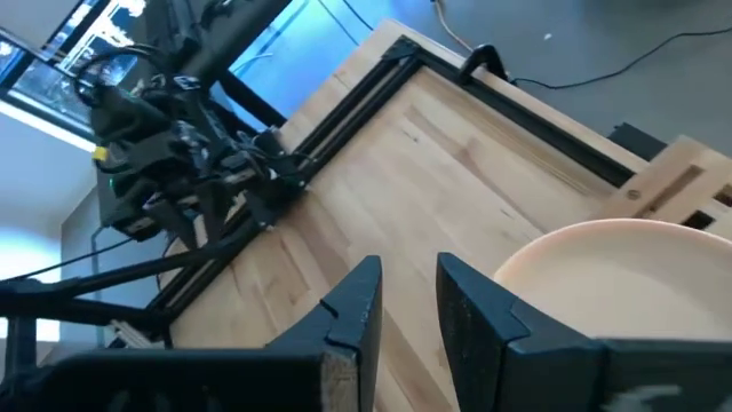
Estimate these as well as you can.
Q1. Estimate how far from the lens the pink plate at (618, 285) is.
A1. 24.6cm

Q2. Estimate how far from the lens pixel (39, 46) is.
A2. 254.0cm

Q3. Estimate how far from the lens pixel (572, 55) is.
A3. 148.3cm

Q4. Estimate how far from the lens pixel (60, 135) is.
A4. 315.8cm

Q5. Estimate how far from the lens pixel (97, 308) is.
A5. 65.2cm

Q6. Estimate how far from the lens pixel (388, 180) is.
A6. 62.1cm

